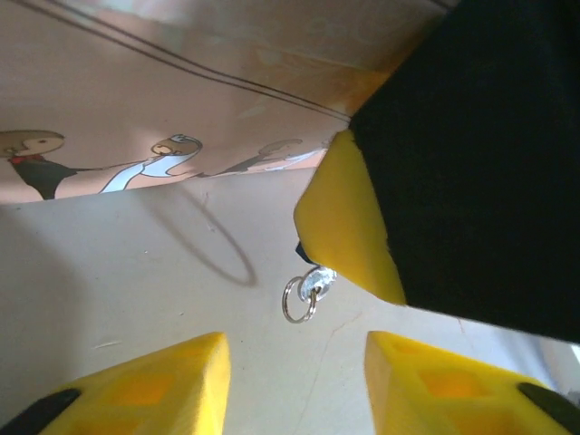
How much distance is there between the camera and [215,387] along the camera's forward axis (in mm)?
78

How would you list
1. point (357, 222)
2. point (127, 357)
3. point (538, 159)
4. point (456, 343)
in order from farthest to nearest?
point (456, 343) > point (127, 357) > point (357, 222) > point (538, 159)

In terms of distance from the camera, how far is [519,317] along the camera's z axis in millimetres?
50

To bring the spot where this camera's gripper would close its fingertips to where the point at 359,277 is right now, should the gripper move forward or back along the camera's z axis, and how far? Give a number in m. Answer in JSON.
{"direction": "back", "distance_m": 0.020}

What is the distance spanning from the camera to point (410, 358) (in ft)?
0.242

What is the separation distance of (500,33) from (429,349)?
0.062m

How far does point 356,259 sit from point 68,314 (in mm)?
70

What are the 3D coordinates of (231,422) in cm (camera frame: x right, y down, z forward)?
(-1.7, 6.1, 10.4)

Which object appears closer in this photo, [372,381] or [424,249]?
[424,249]

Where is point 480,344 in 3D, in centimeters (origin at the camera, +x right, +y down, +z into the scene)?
(11.6, 7.8, 21.5)

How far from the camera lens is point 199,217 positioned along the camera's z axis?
116mm

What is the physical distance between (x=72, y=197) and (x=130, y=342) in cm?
4.1

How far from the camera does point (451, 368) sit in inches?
2.74

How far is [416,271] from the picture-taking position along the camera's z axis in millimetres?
62

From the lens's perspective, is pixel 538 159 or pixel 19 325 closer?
pixel 538 159

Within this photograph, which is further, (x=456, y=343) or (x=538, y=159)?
(x=456, y=343)

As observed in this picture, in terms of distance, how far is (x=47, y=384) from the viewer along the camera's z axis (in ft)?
0.261

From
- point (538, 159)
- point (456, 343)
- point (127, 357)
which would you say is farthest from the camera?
point (456, 343)

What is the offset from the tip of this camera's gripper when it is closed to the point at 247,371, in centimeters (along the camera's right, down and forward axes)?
(-1.5, 1.4, 1.9)

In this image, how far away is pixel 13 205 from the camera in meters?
0.084

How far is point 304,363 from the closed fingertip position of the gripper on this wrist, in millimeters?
38

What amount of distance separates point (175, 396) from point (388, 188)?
52mm

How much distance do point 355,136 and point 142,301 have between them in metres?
0.072

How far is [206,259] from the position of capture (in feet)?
0.372

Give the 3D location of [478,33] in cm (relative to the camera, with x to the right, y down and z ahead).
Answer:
(2.5, -2.4, 4.6)

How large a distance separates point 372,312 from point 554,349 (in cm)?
24.1

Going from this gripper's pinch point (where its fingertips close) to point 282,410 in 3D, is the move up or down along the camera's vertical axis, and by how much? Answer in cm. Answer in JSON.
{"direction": "down", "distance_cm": 2.9}
